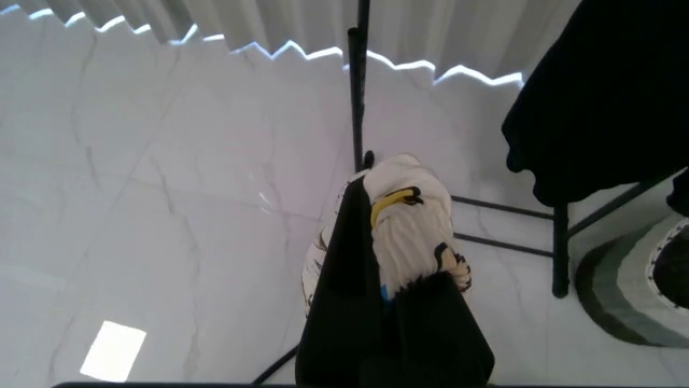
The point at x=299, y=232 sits 125.1 centimetres from the camera.
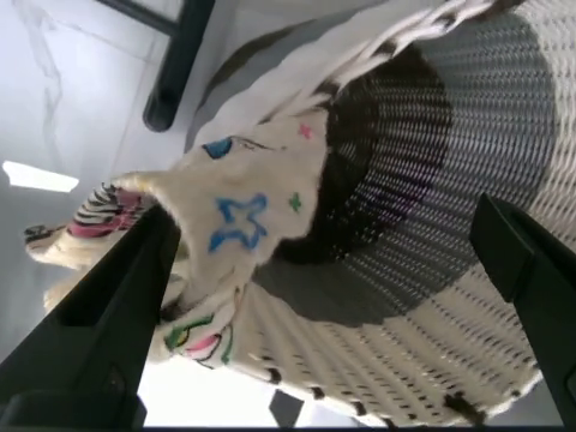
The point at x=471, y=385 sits 32.3 centimetres from the camera.
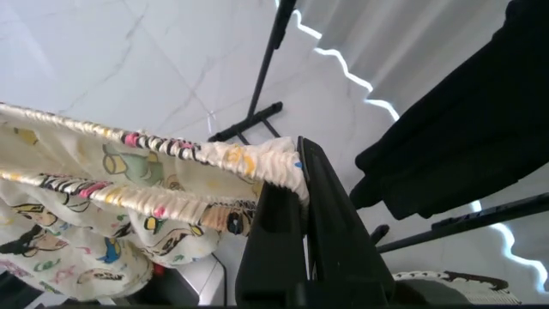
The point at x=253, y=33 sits 148.9 centimetres from the camera.
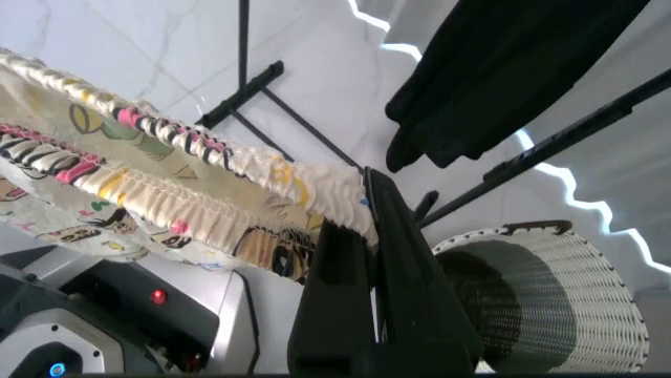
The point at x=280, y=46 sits 126.6 centimetres from the camera.
